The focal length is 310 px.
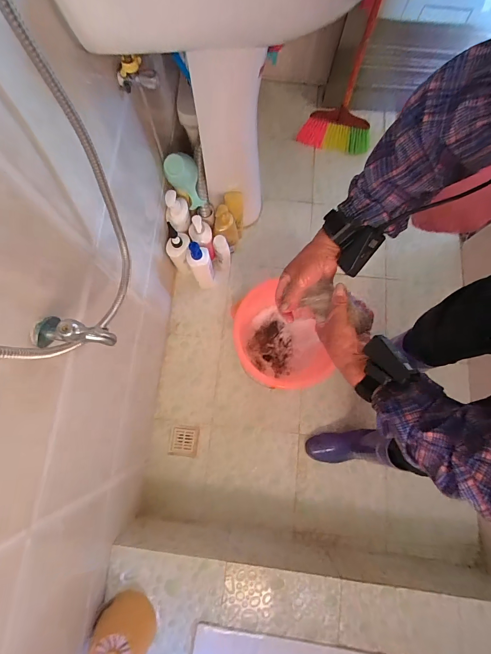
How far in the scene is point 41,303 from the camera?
1.370 ft

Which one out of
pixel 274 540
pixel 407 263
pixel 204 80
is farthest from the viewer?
pixel 407 263

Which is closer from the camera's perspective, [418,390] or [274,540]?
[418,390]

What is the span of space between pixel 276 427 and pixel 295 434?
66 mm

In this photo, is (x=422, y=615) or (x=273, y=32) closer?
(x=273, y=32)

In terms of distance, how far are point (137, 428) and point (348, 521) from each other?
0.756 metres

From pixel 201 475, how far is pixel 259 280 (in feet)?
2.311

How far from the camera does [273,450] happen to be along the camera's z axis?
104.2 cm

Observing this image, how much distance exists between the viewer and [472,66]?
0.298 m

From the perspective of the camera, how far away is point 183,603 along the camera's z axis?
794mm

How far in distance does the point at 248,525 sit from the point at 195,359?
0.557 m

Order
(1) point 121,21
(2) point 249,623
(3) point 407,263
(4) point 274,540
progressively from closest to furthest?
(1) point 121,21, (2) point 249,623, (4) point 274,540, (3) point 407,263

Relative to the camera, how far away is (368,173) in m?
0.411

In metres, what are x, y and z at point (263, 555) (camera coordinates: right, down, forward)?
(0.051, 0.632, 0.856)

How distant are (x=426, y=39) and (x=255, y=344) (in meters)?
1.025

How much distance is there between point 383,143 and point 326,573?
0.979m

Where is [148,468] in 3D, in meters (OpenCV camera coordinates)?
(-0.313, 0.458, 0.999)

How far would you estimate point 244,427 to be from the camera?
105.9 cm

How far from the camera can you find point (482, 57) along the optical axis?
11.48 inches

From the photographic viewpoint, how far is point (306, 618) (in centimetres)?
79.1

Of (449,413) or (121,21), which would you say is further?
(121,21)

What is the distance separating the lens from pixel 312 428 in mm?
1040

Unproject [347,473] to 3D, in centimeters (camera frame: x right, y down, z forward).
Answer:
(34.2, 48.9, 103.3)
